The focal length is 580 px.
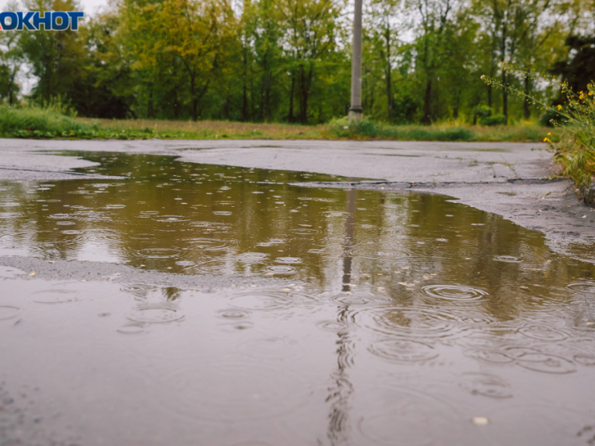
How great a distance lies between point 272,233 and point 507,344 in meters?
2.18

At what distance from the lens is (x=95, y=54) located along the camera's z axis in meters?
50.4

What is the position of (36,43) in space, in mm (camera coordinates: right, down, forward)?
(-23040, -15846, 51097)

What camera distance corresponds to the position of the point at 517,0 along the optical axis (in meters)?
37.6

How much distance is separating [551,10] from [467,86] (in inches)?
408

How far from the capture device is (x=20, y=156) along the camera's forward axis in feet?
30.8

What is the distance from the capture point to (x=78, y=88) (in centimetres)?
5329

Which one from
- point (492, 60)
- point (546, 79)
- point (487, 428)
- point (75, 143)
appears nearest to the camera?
point (487, 428)

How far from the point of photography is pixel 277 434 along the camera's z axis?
1.45 meters

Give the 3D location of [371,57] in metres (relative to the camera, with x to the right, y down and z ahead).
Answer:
(5.69, -12.66, 44.64)

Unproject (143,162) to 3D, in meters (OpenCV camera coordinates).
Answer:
(-2.60, -1.02, 9.78)

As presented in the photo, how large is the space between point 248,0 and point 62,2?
1623cm

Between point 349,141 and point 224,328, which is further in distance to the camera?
point 349,141

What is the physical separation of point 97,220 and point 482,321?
3035 mm

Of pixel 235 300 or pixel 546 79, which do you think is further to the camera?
pixel 546 79

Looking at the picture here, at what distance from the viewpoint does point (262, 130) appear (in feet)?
69.2

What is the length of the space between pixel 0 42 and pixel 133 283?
59.6 meters

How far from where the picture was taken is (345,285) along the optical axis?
2.76 meters

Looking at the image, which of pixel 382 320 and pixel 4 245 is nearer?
pixel 382 320

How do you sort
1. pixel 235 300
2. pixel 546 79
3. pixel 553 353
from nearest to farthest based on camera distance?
pixel 553 353 → pixel 235 300 → pixel 546 79

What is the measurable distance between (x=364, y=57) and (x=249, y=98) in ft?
71.8

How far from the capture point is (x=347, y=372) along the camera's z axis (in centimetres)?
180

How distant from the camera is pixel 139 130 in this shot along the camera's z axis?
742 inches
